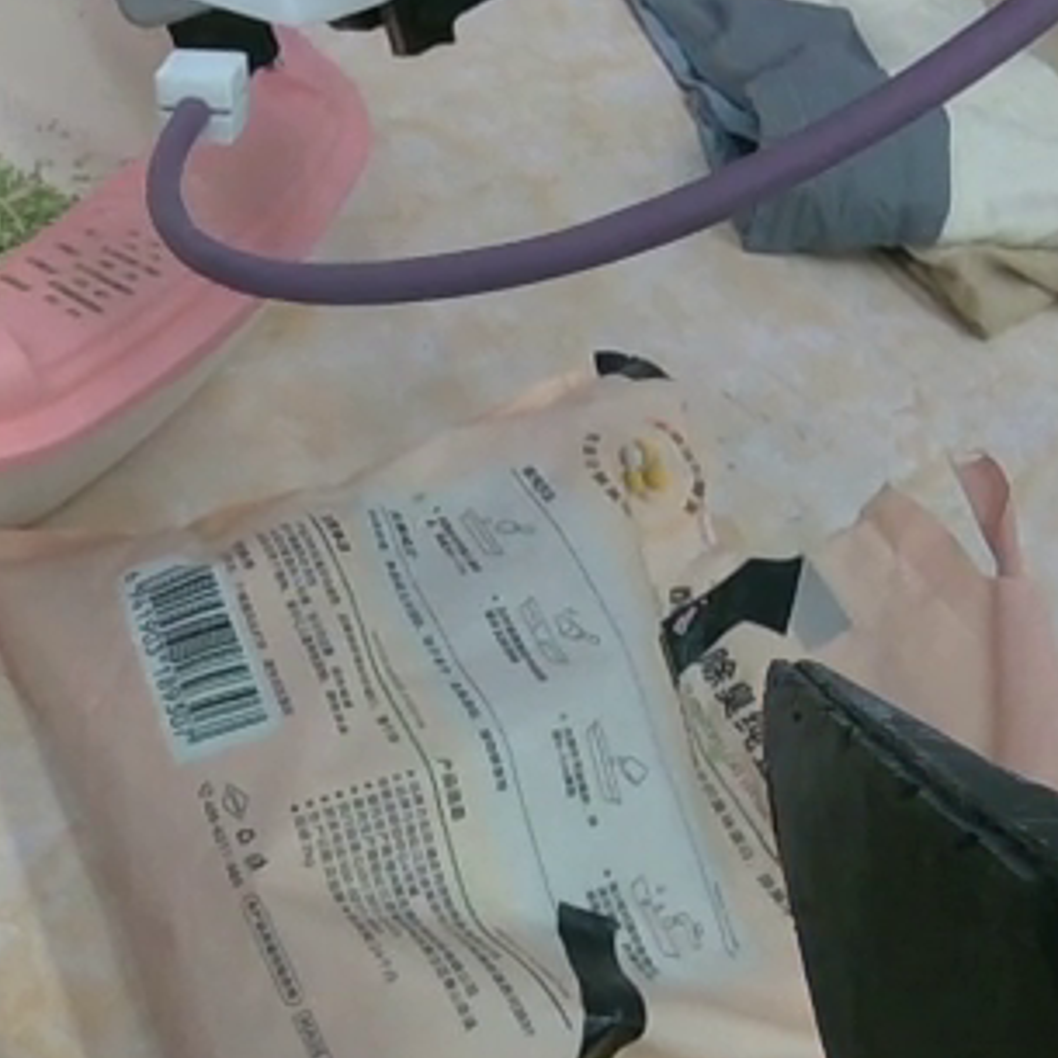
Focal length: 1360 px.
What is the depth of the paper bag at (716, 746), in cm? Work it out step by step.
Actual size ~ 28.0 cm
Edges: (122, 949), (1044, 635)
Size in pixels = sqrt((1044 - 122)**2 + (949 - 635)**2) = 974 px
Depth = focal length * actual size / size in pixels = 1360 * 28.0 / 974 = 39.1 cm
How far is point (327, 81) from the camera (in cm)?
52.6
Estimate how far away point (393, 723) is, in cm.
38.6
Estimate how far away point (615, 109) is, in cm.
71.9
